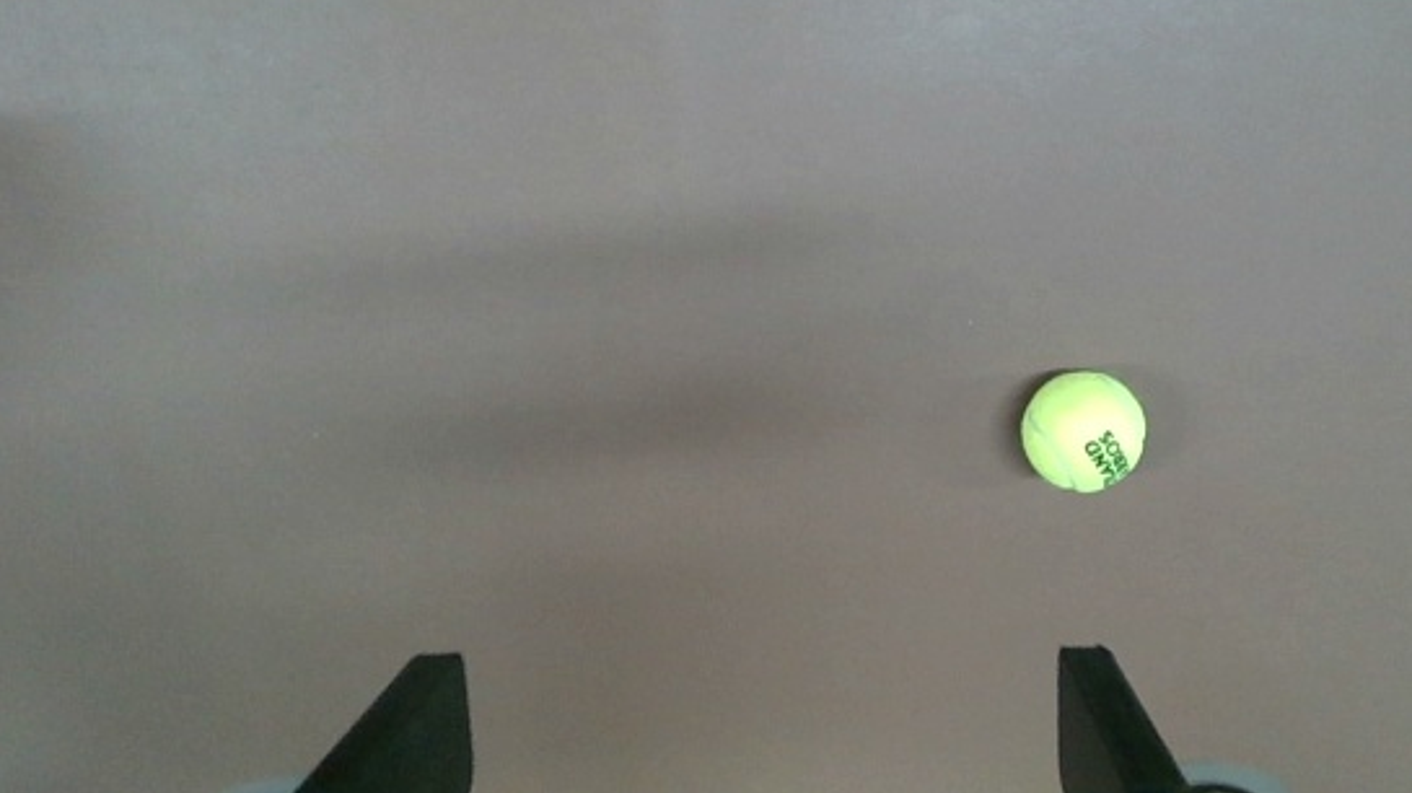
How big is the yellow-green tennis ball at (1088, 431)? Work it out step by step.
True size ~ 6.7 cm
Endpoints: (1022, 431), (1143, 431)
Apparent size = 1143 - 1022 = 121 px
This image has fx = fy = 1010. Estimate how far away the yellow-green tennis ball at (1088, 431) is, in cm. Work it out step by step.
Distance = focal length * true size / apparent size = 1010 * 6.7 / 121 = 55.9 cm
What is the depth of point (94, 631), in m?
0.66
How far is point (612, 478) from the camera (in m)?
0.62
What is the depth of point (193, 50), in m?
0.57
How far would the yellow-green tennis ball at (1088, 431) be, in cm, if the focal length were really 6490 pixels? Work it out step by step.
Distance = focal length * true size / apparent size = 6490 * 6.7 / 121 = 359.4 cm
